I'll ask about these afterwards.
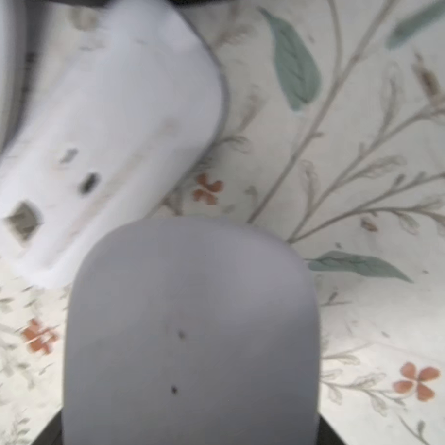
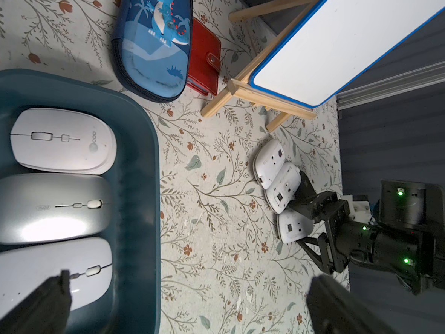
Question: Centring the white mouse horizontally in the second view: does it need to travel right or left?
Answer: right

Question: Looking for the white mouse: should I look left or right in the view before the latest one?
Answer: left

